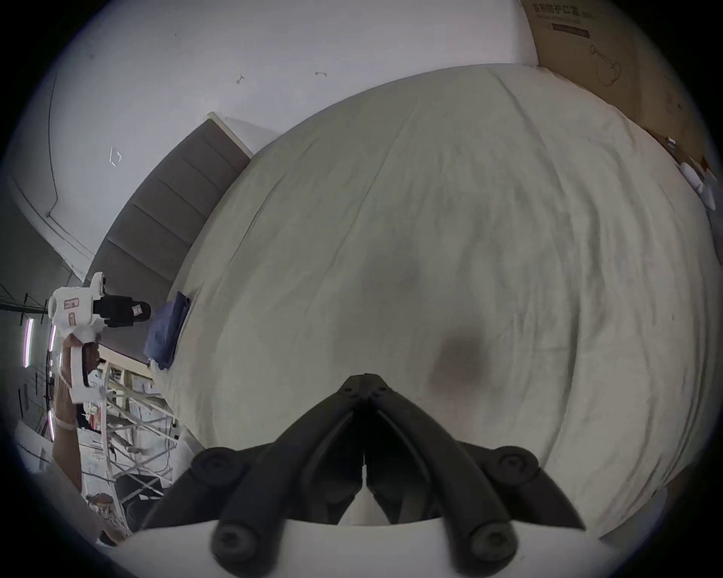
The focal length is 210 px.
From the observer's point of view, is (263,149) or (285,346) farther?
(263,149)

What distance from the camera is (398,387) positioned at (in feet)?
0.452

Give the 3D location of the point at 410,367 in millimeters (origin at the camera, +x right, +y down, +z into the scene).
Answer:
(34, 54, 141)

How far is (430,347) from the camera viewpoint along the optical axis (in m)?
0.140

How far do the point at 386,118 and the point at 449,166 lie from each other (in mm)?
267

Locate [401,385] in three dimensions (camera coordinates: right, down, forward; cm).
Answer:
(2.8, 6.7, 13.8)

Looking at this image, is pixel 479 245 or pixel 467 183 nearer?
pixel 479 245

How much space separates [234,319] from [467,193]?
32.5cm

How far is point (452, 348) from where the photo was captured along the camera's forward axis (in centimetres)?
13.3

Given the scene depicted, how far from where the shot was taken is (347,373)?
16.0 cm

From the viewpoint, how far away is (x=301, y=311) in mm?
211

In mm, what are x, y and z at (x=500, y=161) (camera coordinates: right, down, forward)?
(156, -143, 179)

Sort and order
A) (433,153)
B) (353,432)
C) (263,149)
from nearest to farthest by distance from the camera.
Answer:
(353,432)
(433,153)
(263,149)

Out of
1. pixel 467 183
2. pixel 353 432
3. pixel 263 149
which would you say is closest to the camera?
pixel 353 432

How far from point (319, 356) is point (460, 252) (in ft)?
0.481

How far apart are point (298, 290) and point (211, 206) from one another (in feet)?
2.905

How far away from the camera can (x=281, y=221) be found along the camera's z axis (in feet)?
1.055

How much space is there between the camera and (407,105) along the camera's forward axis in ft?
1.167

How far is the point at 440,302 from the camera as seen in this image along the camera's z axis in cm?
15.1

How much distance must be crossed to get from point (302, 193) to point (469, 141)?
10.69 inches

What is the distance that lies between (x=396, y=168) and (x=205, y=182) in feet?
3.088

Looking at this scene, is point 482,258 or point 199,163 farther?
point 199,163

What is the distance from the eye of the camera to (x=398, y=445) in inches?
2.42
